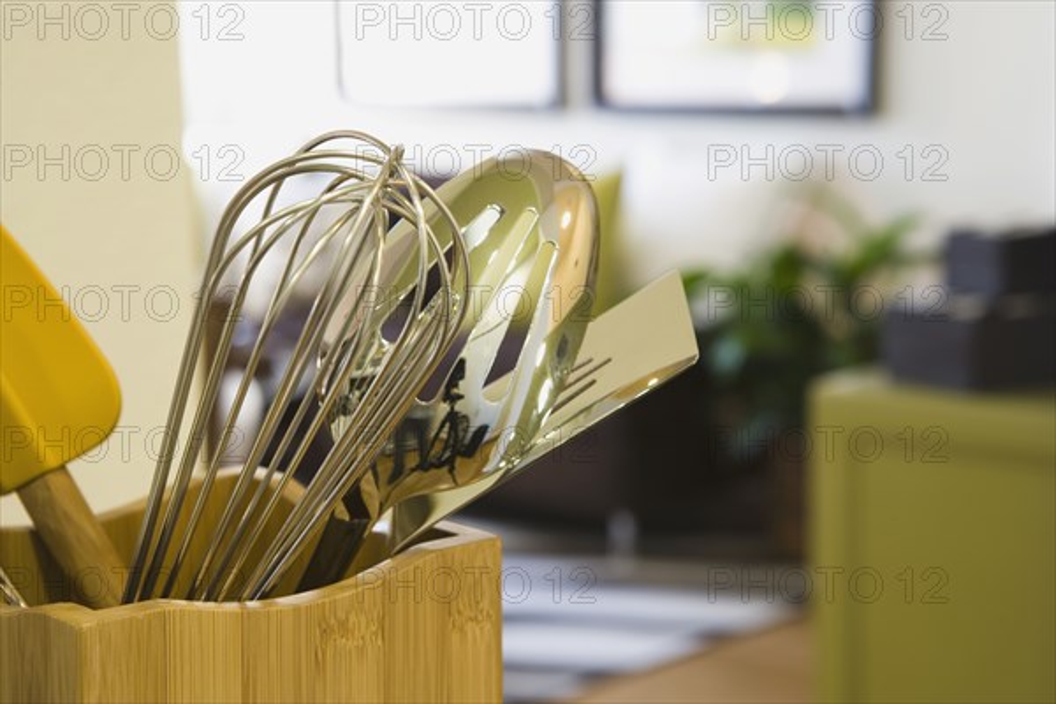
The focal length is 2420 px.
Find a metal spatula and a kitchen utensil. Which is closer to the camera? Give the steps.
Metal spatula: at (581, 403), depth ≈ 77.6 cm
Kitchen utensil: at (315, 365), depth ≈ 85.5 cm
Depths: 77.6 < 85.5
Closer: metal spatula
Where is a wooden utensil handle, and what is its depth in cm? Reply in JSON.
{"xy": [74, 537], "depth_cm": 78.8}
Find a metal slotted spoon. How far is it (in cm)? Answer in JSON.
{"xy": [504, 289], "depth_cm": 80.4}
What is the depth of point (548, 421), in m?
0.780
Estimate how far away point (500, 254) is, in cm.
80.9
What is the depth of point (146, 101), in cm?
100.4
